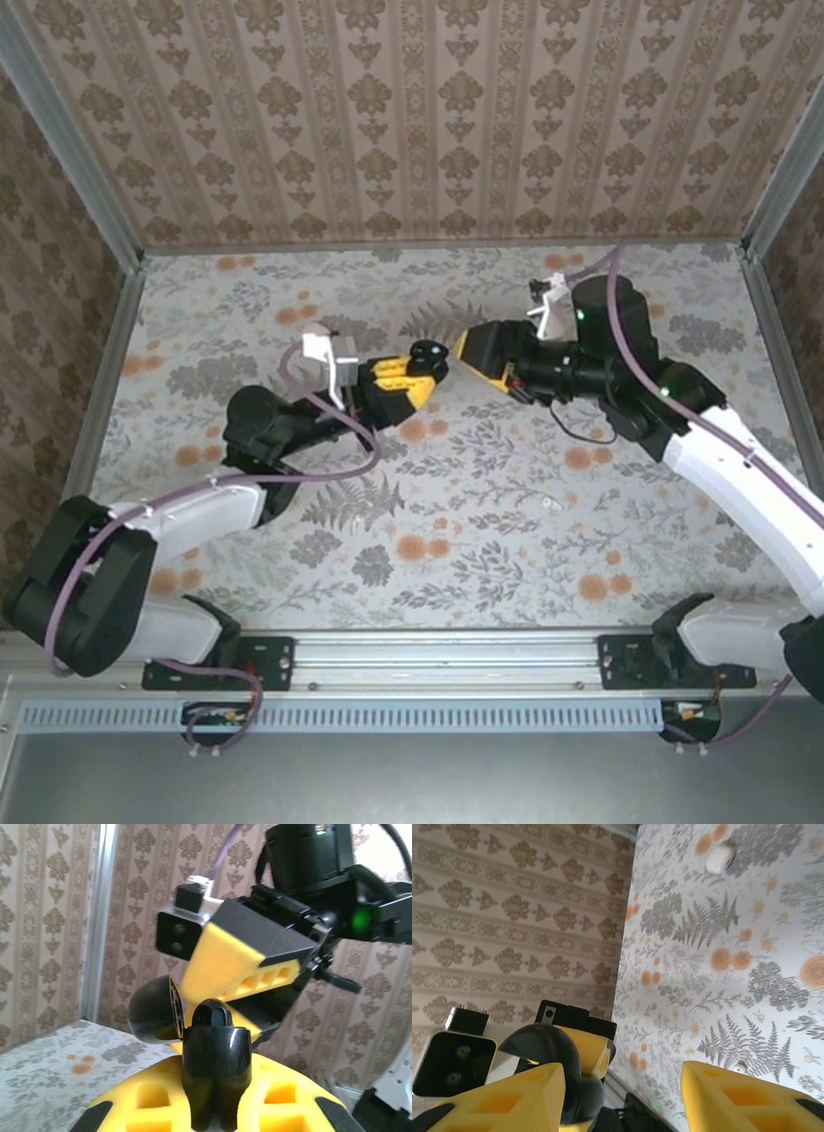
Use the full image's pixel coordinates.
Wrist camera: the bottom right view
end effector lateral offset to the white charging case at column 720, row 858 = 174 mm to the right
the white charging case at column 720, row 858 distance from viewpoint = 425 mm
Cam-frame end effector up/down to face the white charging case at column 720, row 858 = Up
